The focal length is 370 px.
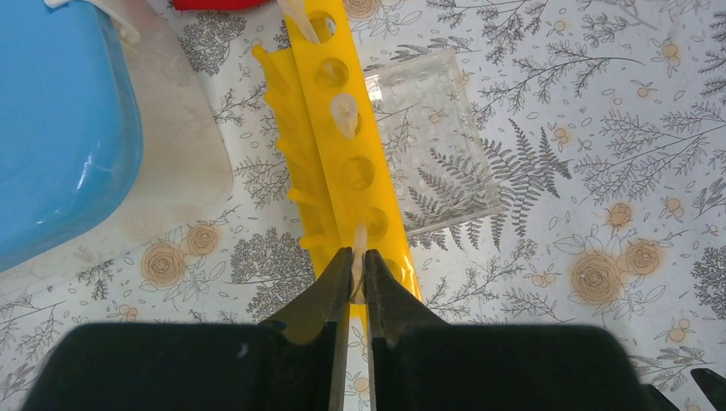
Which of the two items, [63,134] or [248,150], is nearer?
[63,134]

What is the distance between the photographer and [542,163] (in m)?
0.309

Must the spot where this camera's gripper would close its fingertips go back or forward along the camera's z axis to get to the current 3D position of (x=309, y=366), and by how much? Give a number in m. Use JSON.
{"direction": "back", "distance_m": 0.094}

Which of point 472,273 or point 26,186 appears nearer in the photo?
point 26,186

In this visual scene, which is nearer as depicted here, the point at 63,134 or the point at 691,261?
the point at 63,134

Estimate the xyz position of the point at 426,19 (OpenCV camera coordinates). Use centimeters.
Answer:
(5.4, -16.7, 32.0)

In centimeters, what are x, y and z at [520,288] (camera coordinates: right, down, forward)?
(13.0, 6.6, 30.4)

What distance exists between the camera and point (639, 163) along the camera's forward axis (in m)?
0.306

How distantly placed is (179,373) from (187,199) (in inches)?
9.87

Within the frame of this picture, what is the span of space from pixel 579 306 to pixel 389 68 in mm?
256

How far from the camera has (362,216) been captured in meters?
0.222

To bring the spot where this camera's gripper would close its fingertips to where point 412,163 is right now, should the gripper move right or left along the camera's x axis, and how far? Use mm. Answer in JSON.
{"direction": "right", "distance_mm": 42}

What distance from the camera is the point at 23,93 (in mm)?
134

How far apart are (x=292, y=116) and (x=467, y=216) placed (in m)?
0.163

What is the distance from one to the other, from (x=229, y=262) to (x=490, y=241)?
22.3 cm

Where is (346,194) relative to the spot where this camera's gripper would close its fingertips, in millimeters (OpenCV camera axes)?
(-9, -28, 73)

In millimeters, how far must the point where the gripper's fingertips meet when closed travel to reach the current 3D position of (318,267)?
158

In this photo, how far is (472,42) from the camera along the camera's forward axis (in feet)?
1.041

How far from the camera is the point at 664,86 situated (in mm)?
309

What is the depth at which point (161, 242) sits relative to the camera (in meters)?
0.319

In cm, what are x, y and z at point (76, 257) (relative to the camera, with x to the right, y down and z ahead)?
(-22.7, 3.7, 28.6)

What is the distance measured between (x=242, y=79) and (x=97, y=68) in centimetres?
19.9

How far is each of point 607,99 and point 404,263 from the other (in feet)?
0.787

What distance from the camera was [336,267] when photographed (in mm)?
118

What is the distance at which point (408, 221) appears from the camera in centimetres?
31.1
